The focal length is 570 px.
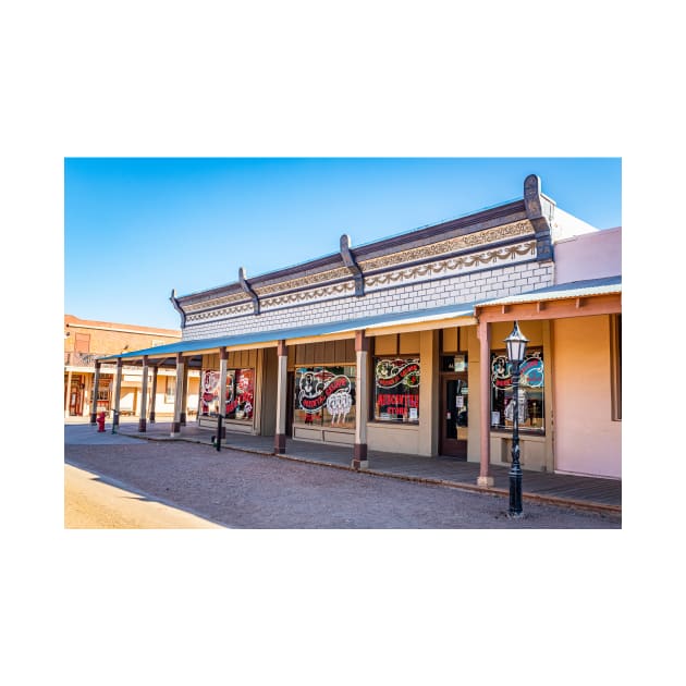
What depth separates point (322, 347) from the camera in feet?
54.8

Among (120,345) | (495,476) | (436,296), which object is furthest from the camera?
(120,345)

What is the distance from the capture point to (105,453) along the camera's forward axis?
45.8 feet

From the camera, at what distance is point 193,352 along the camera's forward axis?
56.9 feet

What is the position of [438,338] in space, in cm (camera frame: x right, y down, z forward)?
(227, -12, 1351)

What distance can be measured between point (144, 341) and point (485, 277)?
106 ft

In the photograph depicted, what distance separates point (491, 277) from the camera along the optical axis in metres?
12.1

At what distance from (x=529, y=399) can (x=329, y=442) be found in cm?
652

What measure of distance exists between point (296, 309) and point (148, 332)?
2561 centimetres

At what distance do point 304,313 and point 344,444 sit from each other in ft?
13.8

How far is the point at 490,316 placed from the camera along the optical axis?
922 cm

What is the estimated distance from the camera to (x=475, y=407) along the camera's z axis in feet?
40.8

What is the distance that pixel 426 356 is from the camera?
13.7 m

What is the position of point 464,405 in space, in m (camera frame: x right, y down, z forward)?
(2.79, 1.44, 13.00)

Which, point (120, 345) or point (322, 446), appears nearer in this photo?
point (322, 446)

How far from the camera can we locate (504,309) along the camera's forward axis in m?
8.89

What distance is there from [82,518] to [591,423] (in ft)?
27.4

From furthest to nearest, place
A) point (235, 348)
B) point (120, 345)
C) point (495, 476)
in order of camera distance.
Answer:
point (120, 345)
point (235, 348)
point (495, 476)

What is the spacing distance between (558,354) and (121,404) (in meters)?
28.5

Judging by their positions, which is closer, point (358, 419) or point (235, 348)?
point (358, 419)

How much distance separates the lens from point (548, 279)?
1098 cm

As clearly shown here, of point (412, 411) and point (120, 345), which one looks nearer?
point (412, 411)

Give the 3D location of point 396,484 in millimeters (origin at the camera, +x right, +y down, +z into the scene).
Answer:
(934, 2443, 9805)
